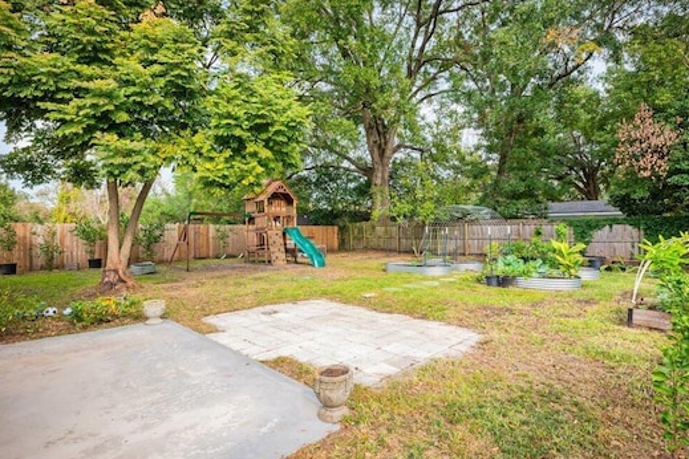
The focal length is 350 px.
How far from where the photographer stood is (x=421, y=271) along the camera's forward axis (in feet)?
30.3

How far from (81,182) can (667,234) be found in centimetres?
1540

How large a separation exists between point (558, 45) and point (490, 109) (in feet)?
9.62

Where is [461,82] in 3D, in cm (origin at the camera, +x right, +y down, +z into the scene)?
(529, -655, 1526)

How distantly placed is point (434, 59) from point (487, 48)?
112 inches

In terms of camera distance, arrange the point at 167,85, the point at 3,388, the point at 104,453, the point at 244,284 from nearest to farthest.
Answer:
the point at 104,453, the point at 3,388, the point at 167,85, the point at 244,284

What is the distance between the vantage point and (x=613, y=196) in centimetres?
992

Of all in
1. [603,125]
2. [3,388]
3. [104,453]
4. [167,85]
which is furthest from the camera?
[603,125]

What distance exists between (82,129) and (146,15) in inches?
86.3

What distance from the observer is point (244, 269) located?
11033 millimetres

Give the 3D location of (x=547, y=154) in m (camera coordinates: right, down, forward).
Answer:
(8.76, -3.21, 14.27)

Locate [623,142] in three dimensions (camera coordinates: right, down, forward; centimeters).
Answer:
(771, -239, 898)

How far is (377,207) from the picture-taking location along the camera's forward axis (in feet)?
49.8

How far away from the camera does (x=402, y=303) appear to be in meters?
5.65

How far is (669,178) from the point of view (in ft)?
26.7

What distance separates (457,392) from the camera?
259 centimetres

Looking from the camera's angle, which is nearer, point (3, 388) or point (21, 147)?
point (3, 388)

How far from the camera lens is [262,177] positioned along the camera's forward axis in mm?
7723

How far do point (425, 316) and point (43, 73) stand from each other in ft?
22.4

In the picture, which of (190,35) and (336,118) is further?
(336,118)

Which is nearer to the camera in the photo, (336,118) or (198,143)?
(198,143)

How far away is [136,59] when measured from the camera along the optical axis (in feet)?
19.9

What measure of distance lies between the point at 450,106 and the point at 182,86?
1276 cm
